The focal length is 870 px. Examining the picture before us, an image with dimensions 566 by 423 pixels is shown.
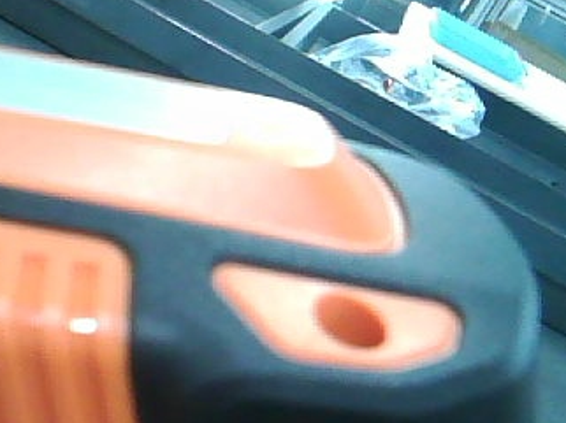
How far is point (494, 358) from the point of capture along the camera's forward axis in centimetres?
6.4

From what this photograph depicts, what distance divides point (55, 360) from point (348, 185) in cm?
3.1

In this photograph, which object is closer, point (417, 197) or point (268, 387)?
point (268, 387)

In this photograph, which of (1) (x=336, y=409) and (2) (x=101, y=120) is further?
(2) (x=101, y=120)

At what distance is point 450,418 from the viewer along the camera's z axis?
62 millimetres

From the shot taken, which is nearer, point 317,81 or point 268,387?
point 268,387

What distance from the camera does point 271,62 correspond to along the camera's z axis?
1066mm

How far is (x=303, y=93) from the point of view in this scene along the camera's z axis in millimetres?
817

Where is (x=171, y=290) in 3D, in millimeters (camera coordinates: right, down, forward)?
(-8, 6, 63)

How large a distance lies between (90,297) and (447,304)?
0.03 m

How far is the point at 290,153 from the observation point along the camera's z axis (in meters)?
0.08

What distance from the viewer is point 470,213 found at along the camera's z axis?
0.08 metres

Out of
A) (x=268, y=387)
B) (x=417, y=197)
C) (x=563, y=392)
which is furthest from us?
(x=563, y=392)

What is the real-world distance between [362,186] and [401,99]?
1.46 metres

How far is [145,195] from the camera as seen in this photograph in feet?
0.23

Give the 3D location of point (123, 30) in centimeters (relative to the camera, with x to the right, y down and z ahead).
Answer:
(-14.8, -16.9, 80.5)

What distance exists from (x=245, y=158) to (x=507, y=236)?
24 mm

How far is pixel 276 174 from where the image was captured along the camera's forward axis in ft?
0.25

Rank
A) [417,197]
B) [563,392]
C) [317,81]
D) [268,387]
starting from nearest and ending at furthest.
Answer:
1. [268,387]
2. [417,197]
3. [563,392]
4. [317,81]

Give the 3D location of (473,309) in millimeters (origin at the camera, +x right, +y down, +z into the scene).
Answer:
(14, 7, 67)

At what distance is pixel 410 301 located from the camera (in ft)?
0.22

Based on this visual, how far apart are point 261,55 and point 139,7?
290 millimetres
